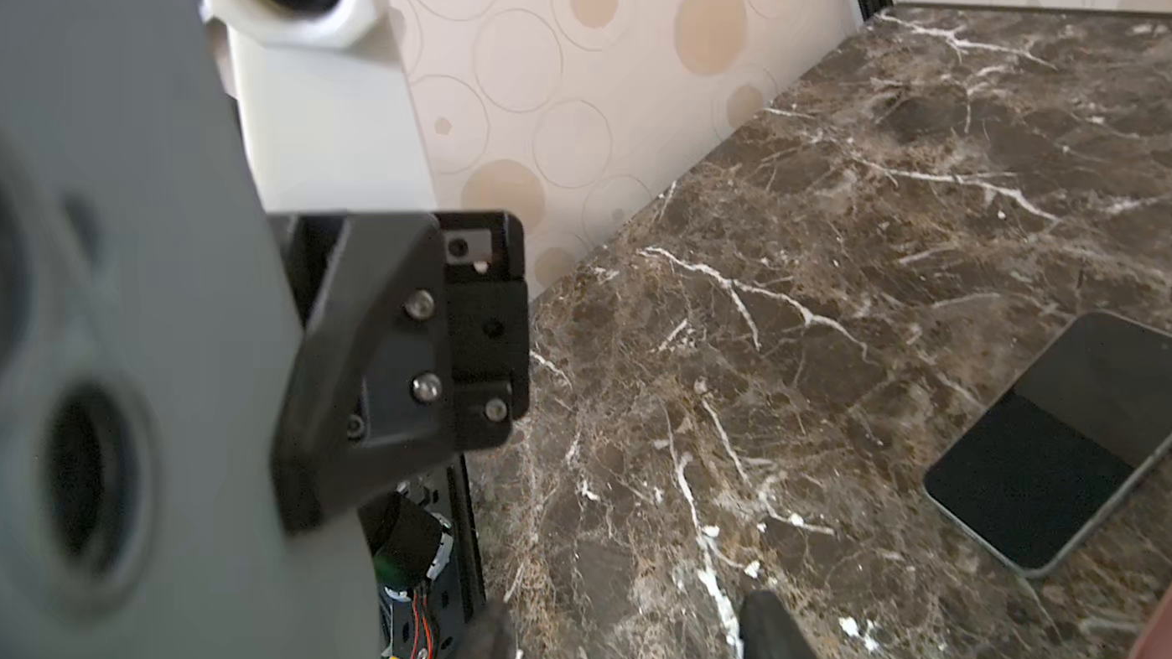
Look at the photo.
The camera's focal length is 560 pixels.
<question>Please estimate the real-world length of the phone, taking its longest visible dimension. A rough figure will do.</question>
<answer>about 15 centimetres</answer>
